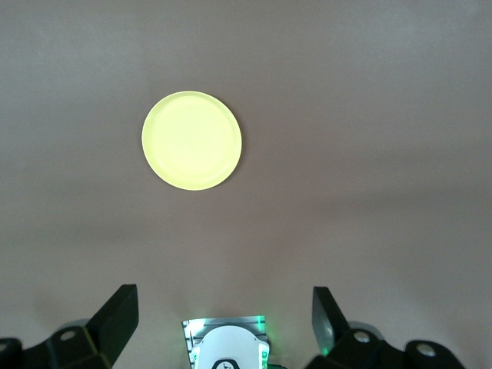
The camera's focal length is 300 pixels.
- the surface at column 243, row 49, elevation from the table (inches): 0.0
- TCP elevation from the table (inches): 16.9
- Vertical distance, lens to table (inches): 22.3
